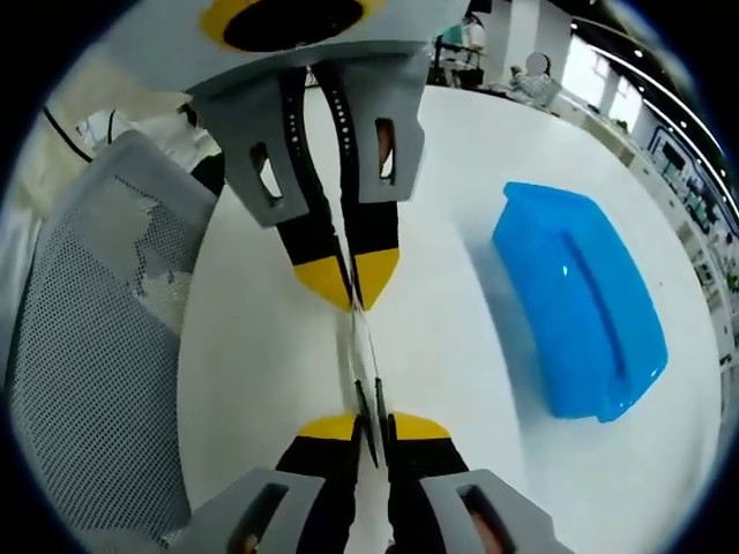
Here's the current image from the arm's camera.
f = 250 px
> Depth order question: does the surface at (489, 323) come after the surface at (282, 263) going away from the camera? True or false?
False
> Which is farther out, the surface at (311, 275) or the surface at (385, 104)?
I think the surface at (311, 275).
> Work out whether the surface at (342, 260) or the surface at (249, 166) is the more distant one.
Farther: the surface at (342, 260)
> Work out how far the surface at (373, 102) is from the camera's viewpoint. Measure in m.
It's 0.062 m away.
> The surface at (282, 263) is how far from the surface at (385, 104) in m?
I get 0.135 m.
